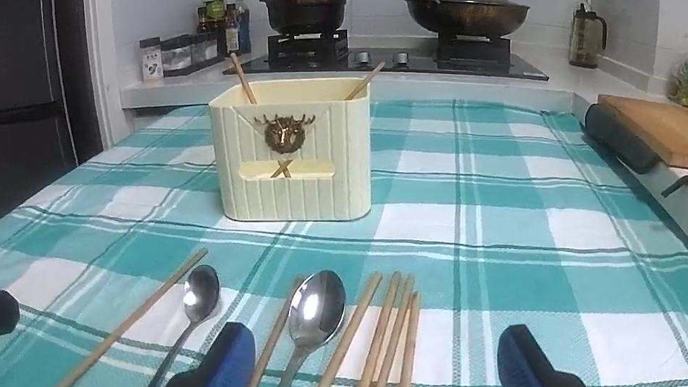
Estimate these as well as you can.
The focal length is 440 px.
**If the image were flipped top to bottom before planning, on which side, right or left, would the plaid cloth @ (511, 223) appear?
(A) right
(B) left**
A

**If the smaller spoon @ (200, 291) tows the larger spoon @ (319, 301) behind it, which way is the pair heading in the image, left or right?
(A) left
(B) right**
A

**If each half of the frame held a separate inventory, which half's inventory, right or left, would be missing the plaid cloth @ (511, 223)?
(A) left
(B) right**
A

**If you're looking at the larger spoon @ (319, 301) in the image and want to look at the smaller spoon @ (200, 291) next, which way do you shift your gaze, right or left?
(A) left
(B) right**
A

